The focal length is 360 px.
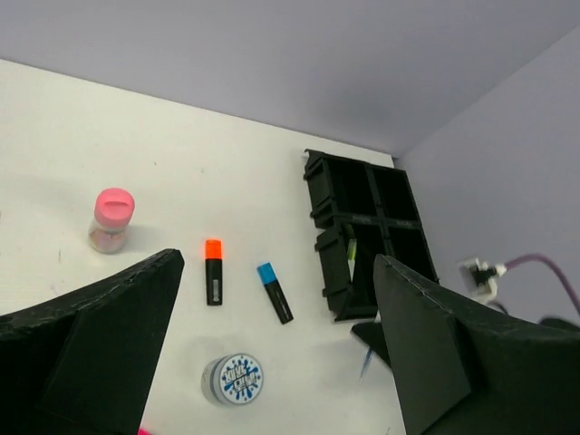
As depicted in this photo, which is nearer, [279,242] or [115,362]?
[115,362]

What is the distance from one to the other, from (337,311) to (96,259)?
390mm

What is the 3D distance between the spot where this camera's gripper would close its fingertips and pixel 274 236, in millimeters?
510

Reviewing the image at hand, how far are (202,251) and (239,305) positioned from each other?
0.348ft

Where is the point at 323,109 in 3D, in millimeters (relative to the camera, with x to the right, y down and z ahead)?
(70, -238, 759)

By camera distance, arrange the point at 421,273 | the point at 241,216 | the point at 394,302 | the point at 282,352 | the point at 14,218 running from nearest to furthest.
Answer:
the point at 394,302 < the point at 14,218 < the point at 282,352 < the point at 241,216 < the point at 421,273

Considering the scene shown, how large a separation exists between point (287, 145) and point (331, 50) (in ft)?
0.72

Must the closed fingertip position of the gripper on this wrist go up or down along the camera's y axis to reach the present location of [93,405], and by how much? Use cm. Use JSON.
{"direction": "down", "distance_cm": 2.9}

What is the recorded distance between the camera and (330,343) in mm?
625

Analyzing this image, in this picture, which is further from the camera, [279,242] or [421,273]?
[421,273]

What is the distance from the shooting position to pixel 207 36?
55.9 centimetres

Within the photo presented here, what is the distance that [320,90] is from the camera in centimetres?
70.4

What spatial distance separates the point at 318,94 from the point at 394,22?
19.1cm

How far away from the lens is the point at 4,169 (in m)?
0.48

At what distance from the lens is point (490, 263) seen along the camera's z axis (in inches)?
29.36

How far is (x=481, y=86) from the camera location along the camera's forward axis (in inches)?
29.80

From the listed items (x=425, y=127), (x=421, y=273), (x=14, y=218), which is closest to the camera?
(x=14, y=218)

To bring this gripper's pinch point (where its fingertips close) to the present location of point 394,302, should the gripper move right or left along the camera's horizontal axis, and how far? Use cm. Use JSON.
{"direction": "right", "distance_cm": 4.1}

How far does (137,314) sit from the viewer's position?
11.0 centimetres

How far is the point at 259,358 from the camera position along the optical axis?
551mm

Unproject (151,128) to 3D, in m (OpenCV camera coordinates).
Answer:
(-0.243, -0.163, 0.623)

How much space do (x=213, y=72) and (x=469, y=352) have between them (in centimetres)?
64.9

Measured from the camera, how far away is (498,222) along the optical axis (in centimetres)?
73.7

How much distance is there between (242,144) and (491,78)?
53.8cm

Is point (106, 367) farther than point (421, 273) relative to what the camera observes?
No

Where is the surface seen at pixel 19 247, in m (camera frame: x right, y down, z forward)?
(-0.348, 0.035, 0.452)

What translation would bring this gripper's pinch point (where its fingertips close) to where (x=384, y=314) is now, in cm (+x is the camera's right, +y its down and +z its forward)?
(4.1, 1.8, -1.8)
